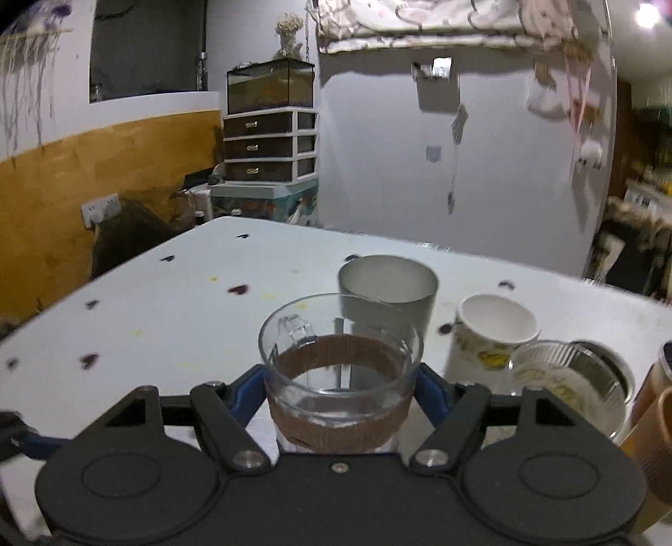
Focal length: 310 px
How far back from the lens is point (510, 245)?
I'd say 0.993 m.
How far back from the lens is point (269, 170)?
I'd say 1.033 m.
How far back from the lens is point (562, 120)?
I'd say 0.709 m.
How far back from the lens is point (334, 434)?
I'd say 0.106 m.
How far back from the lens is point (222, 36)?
I'd say 1.017 m.
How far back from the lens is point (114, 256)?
I'd say 0.798 m.
